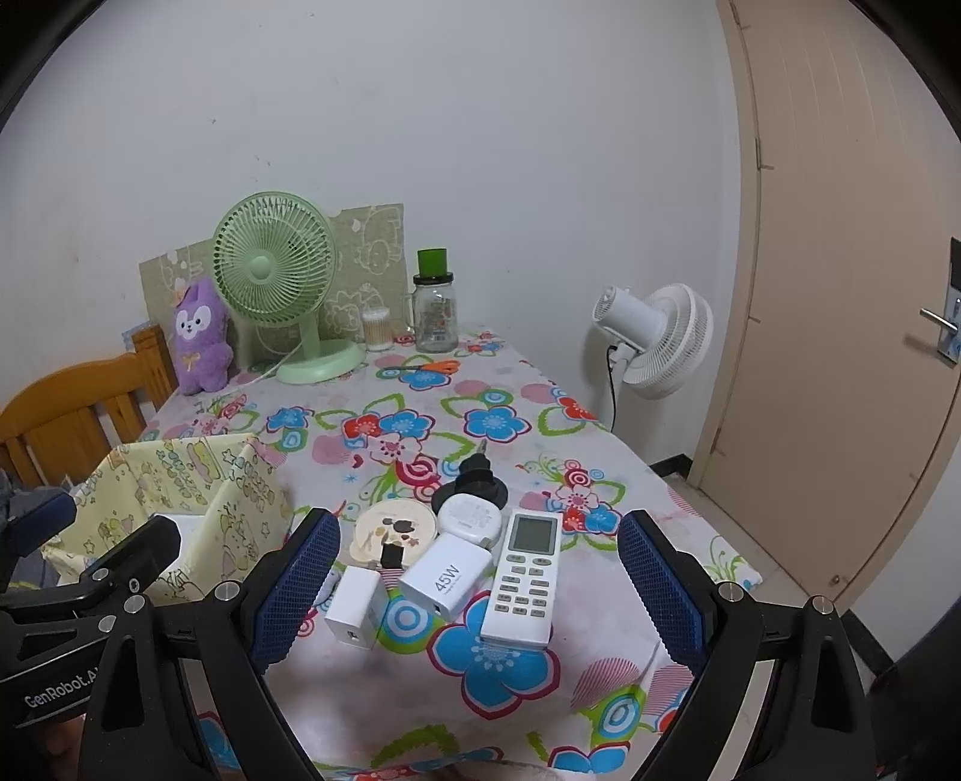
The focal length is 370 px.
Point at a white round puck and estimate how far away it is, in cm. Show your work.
Position in the image: (471, 519)
Edges: (440, 508), (501, 529)
Span in pixels = √((501 − 440)² + (529 − 508)²) = 65 px
Actual span ≈ 5.2 cm
Depth = focal length × actual span ÷ span in pixels = 370 × 5.2 ÷ 65 = 29.6 cm
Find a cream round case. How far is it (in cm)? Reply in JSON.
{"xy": [393, 529], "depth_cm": 29.3}
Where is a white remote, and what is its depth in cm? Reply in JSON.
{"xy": [526, 580], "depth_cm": 23.6}
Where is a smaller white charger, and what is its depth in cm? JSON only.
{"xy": [357, 607], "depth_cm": 19.9}
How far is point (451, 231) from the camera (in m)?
0.701
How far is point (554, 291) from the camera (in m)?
0.836
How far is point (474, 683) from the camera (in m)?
0.184
